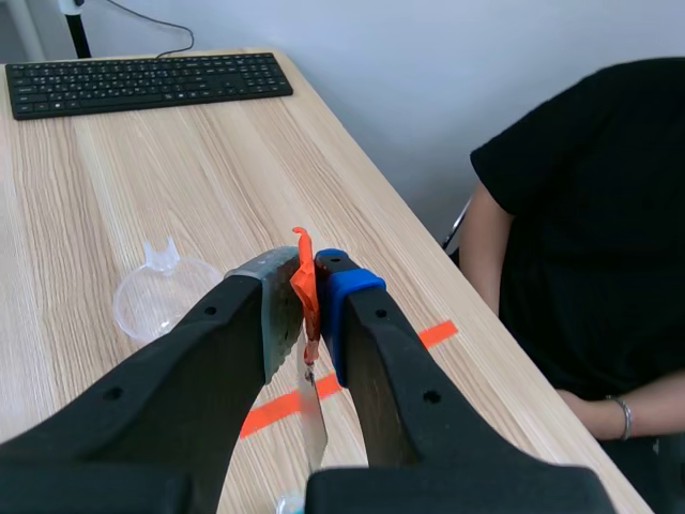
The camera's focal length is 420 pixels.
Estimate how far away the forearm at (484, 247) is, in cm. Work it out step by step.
Real span: about 7.6 cm
Edge pixels: (460, 244), (505, 251)
Apparent span = sqrt((505 - 460)^2 + (251 - 244)^2) = 46 px
Depth = focal length * real span / apparent span = 420 * 7.6 / 46 = 69.4 cm
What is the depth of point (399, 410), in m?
0.06
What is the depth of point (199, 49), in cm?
83.5
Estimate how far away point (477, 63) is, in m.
0.79
